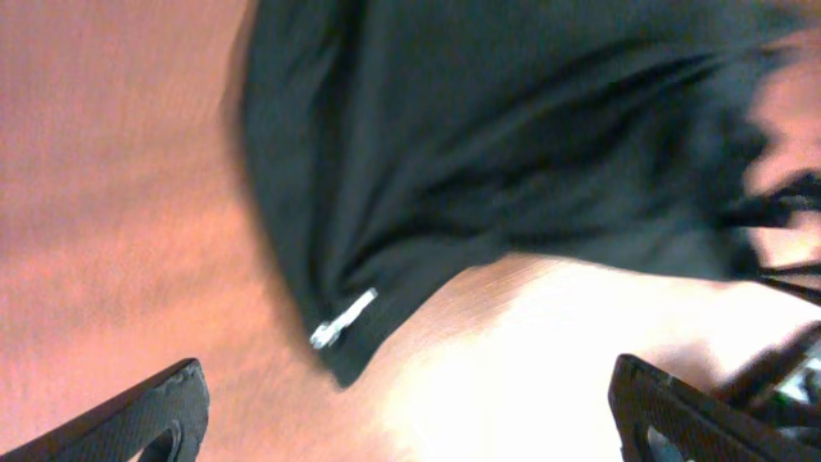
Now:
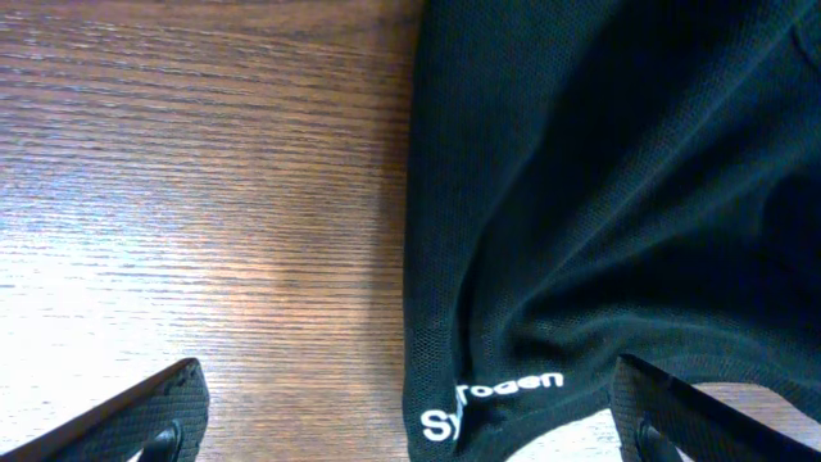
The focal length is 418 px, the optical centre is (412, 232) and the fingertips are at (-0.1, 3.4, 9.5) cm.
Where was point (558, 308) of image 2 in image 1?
[354, 268]
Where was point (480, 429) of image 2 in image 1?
[347, 338]
